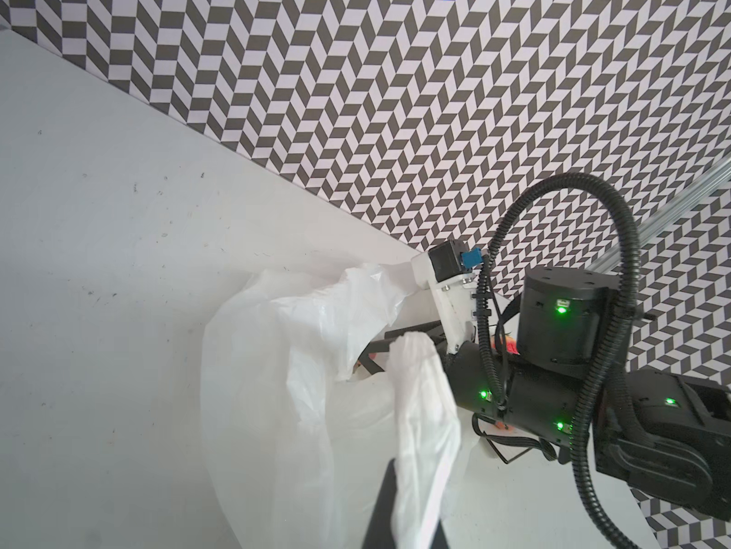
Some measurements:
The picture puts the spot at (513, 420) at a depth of 23.5 cm.
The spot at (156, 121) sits 48.6 cm from the camera.
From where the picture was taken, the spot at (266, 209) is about 48.4 cm away.
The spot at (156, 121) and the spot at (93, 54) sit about 11.0 cm from each other.
